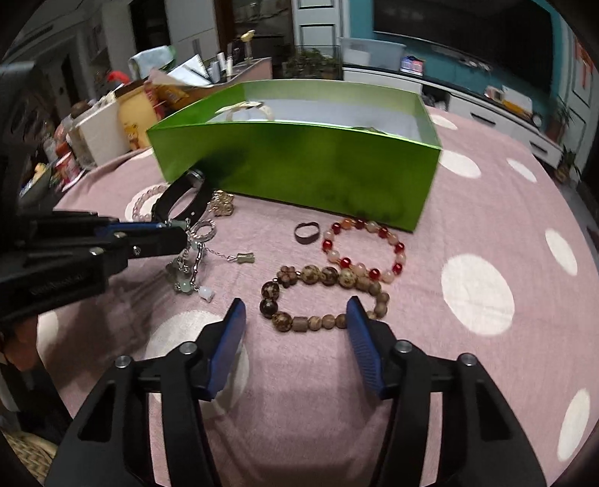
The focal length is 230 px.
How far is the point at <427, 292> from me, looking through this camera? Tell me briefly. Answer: I'd estimate 13.7 cm.
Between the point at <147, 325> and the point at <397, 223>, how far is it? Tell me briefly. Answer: Straight line: 20.0 cm.
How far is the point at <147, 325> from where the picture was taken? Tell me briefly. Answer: About 13.0 cm from the camera.
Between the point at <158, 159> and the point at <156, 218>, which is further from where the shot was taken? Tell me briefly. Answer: The point at <158, 159> is further away.
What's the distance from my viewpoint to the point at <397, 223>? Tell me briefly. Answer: I'd estimate 17.2 cm.
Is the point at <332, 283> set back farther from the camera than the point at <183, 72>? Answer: nope
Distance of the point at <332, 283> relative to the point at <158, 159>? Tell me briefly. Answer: I get 23.0 cm.
